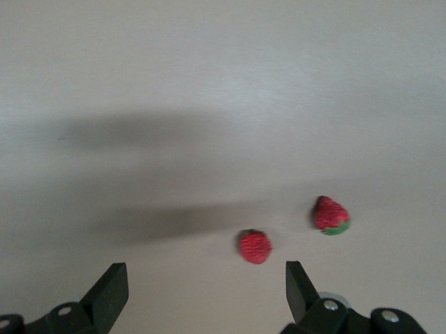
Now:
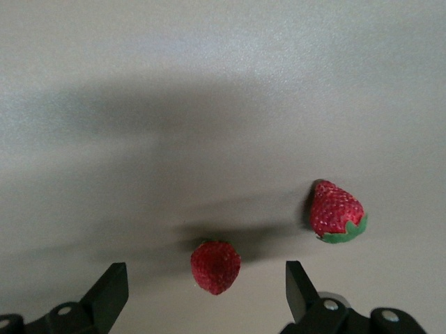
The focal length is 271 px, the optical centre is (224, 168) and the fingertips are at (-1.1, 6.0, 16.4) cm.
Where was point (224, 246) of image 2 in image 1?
[263, 235]
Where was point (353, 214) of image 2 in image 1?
[343, 216]
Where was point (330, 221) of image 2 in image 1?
[328, 220]
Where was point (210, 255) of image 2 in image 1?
[255, 239]
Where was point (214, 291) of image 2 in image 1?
[257, 262]
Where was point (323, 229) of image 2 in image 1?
[324, 225]
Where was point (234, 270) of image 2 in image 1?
[268, 250]
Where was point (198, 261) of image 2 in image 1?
[247, 242]
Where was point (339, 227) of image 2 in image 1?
[334, 224]
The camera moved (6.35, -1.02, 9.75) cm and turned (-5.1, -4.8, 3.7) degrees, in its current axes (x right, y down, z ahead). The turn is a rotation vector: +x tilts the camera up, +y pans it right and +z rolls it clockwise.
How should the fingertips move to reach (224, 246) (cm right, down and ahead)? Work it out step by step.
Same point in image 1: (263, 235)
Lens distortion: small
Corrected for the turn = (263, 235) rotated by (5.1, 4.8, -3.7) degrees = (289, 207)
Disparity in x = 289 - 224 = 65 px
Pixels from centre = 289 - 224 = 65 px
Depth = (focal length · move right - pixels from centre · move ahead) / disparity = (271 · 6.35 - 65 · 9.75) / 65 = (1720.85 - 633.75) / 65 = 1087.1 / 65 = 16.7 cm
Right of the camera = (x - centre x) · depth / focal length = (224 - 224) · 16.7 / 271 = 0.0 cm
Down from the camera = (y - centre y) · depth / focal length = (246 - 168) · 16.7 / 271 = 4.8 cm
From the fingertips = (right, down, depth) - fingertips = (0.0, 4.8, 16.7) - (-1.1, 6.0, 16.4) = (1.1, -1.2, 0.3) cm
Is that point where the fingertips would close? maybe
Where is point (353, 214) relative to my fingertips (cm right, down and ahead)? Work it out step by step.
Same point in image 1: (343, 216)
Lens distortion: small
Corrected for the turn = (343, 216) rotated by (5.1, 4.8, -3.7) degrees = (372, 184)
Disparity in y = 184 - 214 = -30 px
Pixels from centre = 184 - 168 = 16 px
Depth = (focal length · move down - pixels from centre · move ahead) / disparity = (271 · (-1.02) - 16 · 9.75) / (-30) = (-276.42 - 156) / (-30) = -432.42 / (-30) = 14.4 cm
Right of the camera = (x - centre x) · depth / focal length = (353 - 224) · 14.4 / 271 = 6.9 cm
Down from the camera = (y - centre y) · depth / focal length = (214 - 168) · 14.4 / 271 = 2.4 cm
From the fingertips = (right, down, depth) - fingertips = (6.9, 2.4, 14.4) - (-1.1, 6.0, 16.4) = (8.0, -3.6, -2.0) cm
Is that point where the fingertips would close? no
